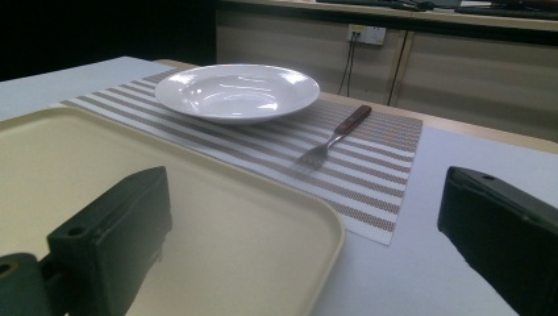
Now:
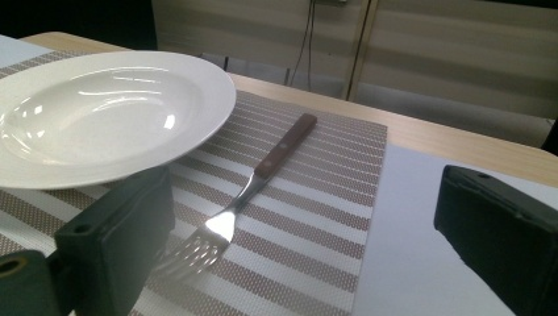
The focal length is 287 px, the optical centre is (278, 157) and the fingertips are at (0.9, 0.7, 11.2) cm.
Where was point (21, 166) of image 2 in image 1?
[194, 113]
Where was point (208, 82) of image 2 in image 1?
[298, 83]
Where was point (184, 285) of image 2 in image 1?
[303, 174]
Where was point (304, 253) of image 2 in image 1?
[373, 168]
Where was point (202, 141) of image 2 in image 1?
[298, 109]
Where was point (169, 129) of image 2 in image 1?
[273, 109]
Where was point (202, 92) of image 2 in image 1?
[294, 89]
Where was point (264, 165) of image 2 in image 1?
[341, 127]
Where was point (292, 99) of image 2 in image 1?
[349, 103]
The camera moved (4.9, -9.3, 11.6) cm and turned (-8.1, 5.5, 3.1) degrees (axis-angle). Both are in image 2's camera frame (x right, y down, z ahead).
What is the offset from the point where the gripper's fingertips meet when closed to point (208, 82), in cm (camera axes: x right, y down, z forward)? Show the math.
Match in image 1: (298, 83)
Lens distortion: small
With the camera's turn undone = (298, 83) rotated by (8.1, -5.5, -3.1) degrees = (265, 38)
Shift in x = 265 - 208 = 57 px
Pixels from centre = 265 - 278 = -13 px
Depth = (focal length · move right - pixels from centre · move ahead) / shift = (287 · 4.9 - (-13) · 11.6) / 57 = (1406.3 - (-150.8)) / 57 = 1557.1 / 57 = 27.3 cm
Right of the camera = (x - centre x) · depth / focal length = (208 - 278) · 27.3 / 287 = -6.7 cm
Down from the camera = (y - centre y) · depth / focal length = (82 - 157) · 27.3 / 287 = -7.1 cm
From the fingertips = (right, down, depth) - fingertips = (-6.7, -7.1, 27.3) - (0.9, 0.7, 11.2) = (-7.6, -7.8, 16.1) cm
Would the fingertips close on that exact spot? no
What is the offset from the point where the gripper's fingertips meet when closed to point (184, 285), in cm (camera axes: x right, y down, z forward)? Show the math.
Match in image 1: (303, 174)
Lens distortion: small
With the camera's turn undone = (303, 174) rotated by (8.1, -5.5, -3.1) degrees = (275, 133)
Shift in y = 133 - 285 = -152 px
Pixels from centre = 133 - 157 = -24 px
Depth = (focal length · move down - pixels from centre · move ahead) / shift = (287 · (-9.3) - (-24) · 11.6) / (-152) = (-2669.1 - (-278.4)) / (-152) = -2390.7 / (-152) = 15.7 cm
Right of the camera = (x - centre x) · depth / focal length = (184 - 278) · 15.7 / 287 = -5.1 cm
Down from the camera = (y - centre y) · depth / focal length = (285 - 157) · 15.7 / 287 = 7.0 cm
From the fingertips = (right, down, depth) - fingertips = (-5.1, 7.0, 15.7) - (0.9, 0.7, 11.2) = (-6.0, 6.3, 4.5) cm
Would the fingertips close on that exact spot? no
